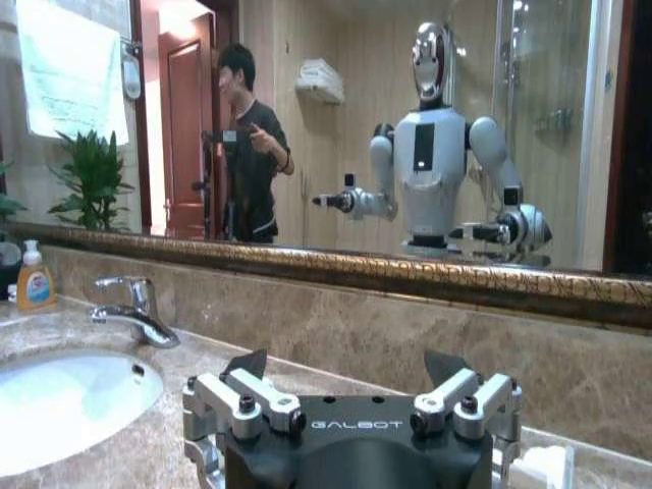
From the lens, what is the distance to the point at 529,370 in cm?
48.0

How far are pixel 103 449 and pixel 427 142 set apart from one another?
123.7cm

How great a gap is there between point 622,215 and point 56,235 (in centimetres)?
217.4

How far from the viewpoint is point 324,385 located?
0.605 meters

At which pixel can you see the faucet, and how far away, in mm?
(127, 311), 739 mm

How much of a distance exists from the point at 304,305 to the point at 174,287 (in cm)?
38.9

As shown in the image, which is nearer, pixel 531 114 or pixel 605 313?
pixel 605 313

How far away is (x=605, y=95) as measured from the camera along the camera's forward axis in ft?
5.483

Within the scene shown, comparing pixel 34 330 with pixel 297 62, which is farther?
pixel 297 62

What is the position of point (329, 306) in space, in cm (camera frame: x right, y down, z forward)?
(0.1, 7.5, 62.9)

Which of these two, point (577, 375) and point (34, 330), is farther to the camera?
point (34, 330)

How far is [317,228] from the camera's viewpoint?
325.4cm

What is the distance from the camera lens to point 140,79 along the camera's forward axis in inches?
74.97

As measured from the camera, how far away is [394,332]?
0.572 metres

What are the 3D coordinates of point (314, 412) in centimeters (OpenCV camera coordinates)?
(-0.6, 4.9, 13.5)

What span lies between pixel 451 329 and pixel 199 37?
2.791 m

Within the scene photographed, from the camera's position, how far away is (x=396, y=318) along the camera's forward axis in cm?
56.9

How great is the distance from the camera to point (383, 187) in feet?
5.075
